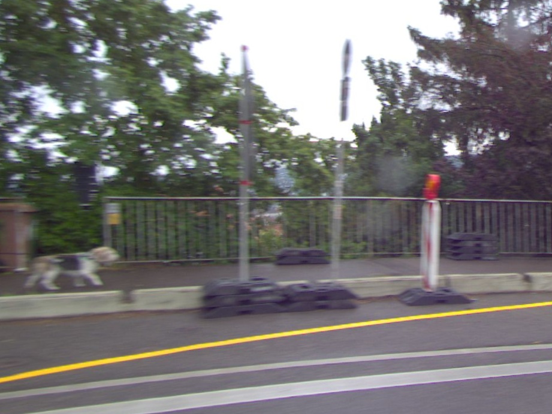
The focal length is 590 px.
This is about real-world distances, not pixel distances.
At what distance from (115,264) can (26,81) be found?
374 cm

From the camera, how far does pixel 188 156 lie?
1099 centimetres

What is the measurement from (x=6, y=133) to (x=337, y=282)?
24.4 ft

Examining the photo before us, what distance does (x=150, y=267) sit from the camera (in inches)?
359

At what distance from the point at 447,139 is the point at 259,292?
786cm

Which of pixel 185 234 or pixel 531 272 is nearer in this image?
pixel 531 272

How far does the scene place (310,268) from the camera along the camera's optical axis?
8702 mm

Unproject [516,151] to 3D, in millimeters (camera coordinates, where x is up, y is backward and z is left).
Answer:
(950, -10027, -4303)

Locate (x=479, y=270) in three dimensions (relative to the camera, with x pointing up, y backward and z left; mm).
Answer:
(-849, -7789, -2793)

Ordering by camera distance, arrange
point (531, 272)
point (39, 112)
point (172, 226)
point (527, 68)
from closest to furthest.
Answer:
point (531, 272)
point (39, 112)
point (172, 226)
point (527, 68)

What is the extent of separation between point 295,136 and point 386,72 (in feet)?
16.3

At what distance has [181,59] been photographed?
10.3m

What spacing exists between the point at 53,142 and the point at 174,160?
253 cm

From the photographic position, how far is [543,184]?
10.4 meters

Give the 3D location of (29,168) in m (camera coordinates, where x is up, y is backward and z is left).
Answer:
(0.59, -10.26, 3.78)

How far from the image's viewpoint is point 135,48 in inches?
454

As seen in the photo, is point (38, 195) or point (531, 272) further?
point (38, 195)

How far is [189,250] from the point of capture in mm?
10502

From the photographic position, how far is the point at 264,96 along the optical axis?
36.6ft

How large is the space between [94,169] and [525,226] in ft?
26.8

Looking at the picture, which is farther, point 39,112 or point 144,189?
point 144,189

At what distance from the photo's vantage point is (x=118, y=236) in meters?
10.3

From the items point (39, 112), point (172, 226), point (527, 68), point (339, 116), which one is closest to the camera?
point (339, 116)
